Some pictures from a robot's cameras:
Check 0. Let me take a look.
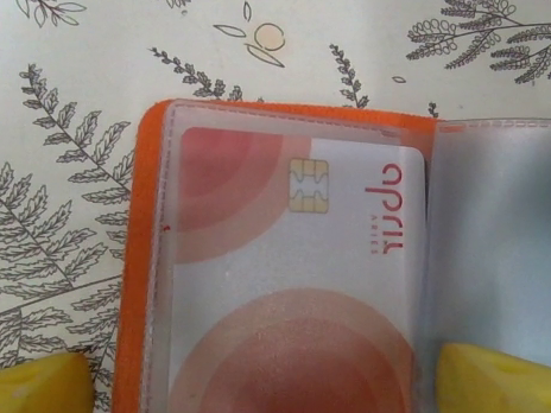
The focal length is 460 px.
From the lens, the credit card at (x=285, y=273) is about 0.09 meters away.
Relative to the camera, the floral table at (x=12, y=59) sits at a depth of 0.10 meters.
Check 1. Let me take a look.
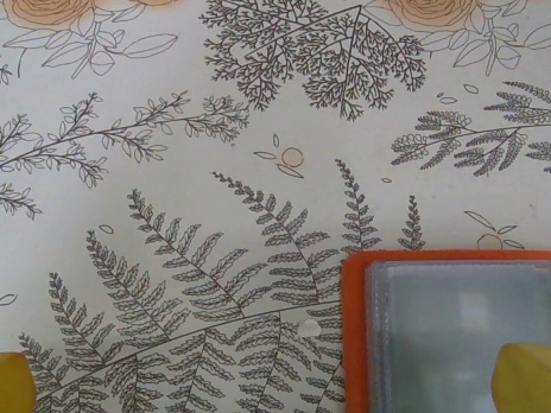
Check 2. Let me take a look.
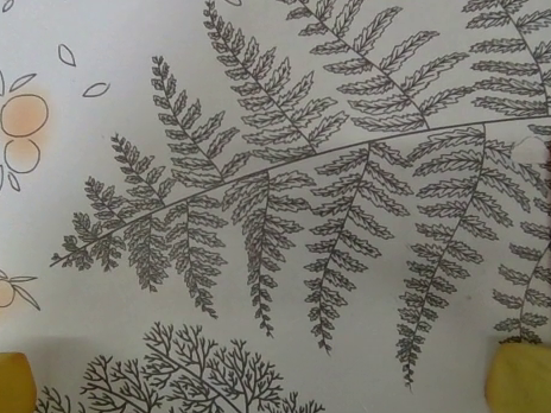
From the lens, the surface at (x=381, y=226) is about 0.10 meters away.
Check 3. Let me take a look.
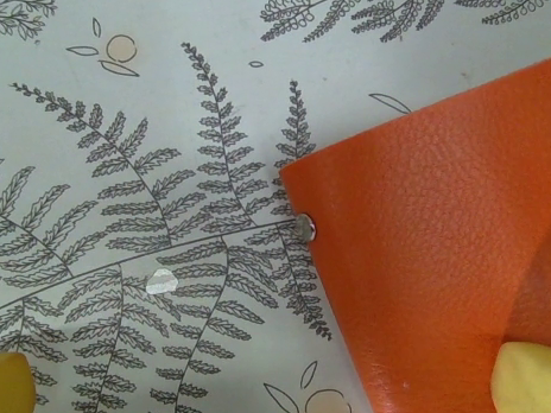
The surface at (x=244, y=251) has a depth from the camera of 0.11 meters.
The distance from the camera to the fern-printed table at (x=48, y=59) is 0.11 meters.
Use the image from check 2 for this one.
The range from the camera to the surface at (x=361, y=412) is 0.10 meters.
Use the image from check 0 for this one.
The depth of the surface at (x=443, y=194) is 0.10 meters.
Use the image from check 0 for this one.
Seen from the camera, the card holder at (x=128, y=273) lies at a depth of 0.09 meters.
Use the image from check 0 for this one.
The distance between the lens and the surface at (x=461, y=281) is 0.10 meters.
